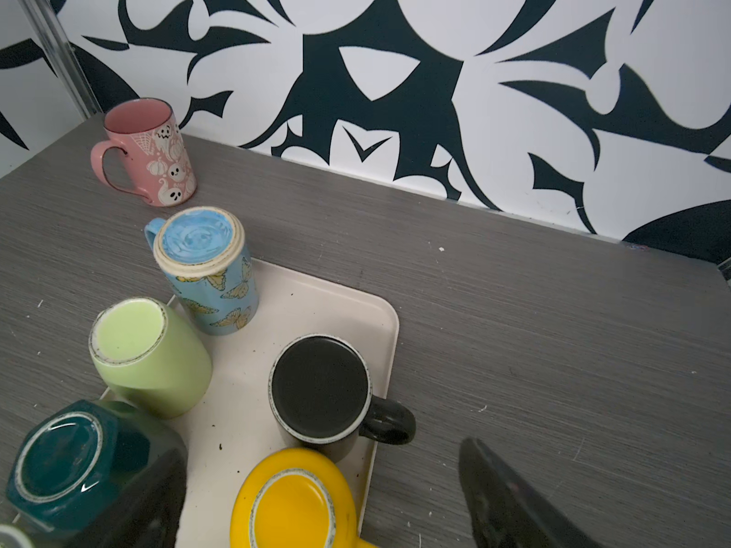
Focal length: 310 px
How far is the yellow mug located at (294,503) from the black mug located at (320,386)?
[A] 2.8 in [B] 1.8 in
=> [A] 2.8 in
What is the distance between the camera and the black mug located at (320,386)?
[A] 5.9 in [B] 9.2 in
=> [B] 9.2 in
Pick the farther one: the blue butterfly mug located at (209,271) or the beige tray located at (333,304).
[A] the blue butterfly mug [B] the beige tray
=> [B] the beige tray
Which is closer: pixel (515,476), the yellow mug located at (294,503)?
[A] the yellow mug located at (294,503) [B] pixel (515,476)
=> [B] pixel (515,476)
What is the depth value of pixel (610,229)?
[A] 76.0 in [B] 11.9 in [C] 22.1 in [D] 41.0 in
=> [C] 22.1 in
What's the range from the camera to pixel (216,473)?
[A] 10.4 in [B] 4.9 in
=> [A] 10.4 in
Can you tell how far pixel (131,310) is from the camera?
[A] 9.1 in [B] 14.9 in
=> [A] 9.1 in
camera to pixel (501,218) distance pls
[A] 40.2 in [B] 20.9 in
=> [B] 20.9 in
